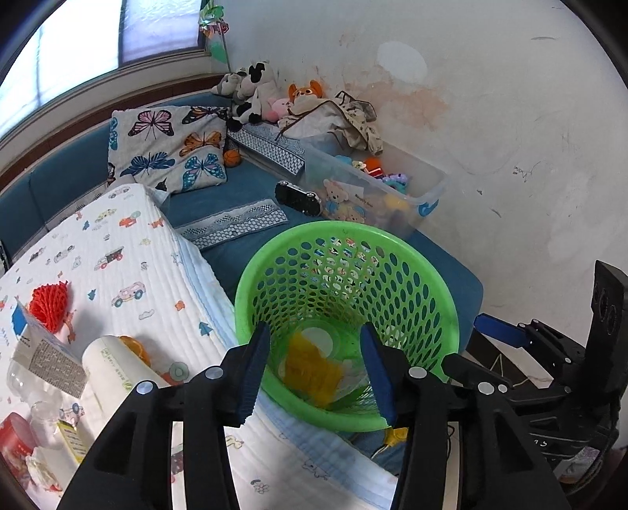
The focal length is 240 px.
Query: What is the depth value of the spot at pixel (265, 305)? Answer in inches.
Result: Maybe 12.8 inches.
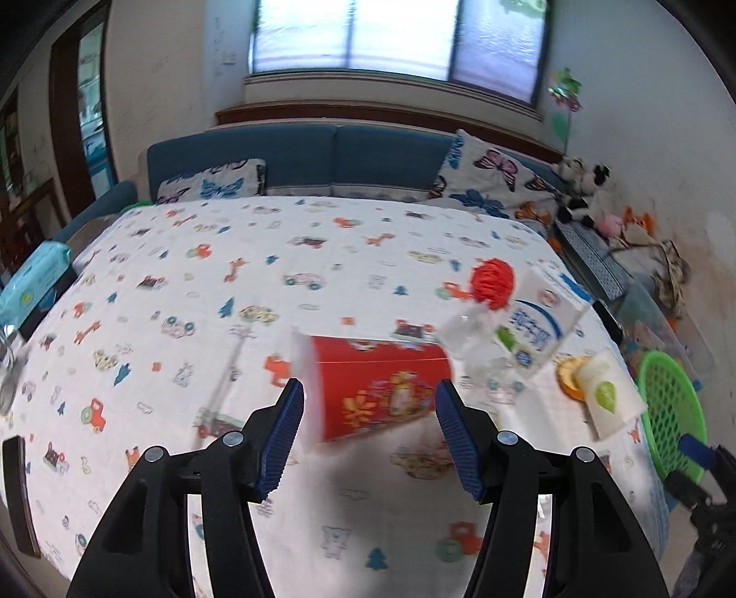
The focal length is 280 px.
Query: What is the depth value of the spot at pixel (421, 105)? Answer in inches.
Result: Maybe 56.7 inches.
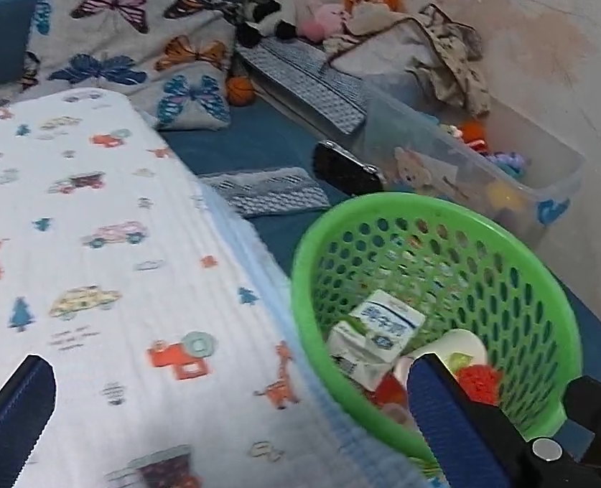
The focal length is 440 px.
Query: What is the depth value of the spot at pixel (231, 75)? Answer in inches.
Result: Maybe 49.4 inches.
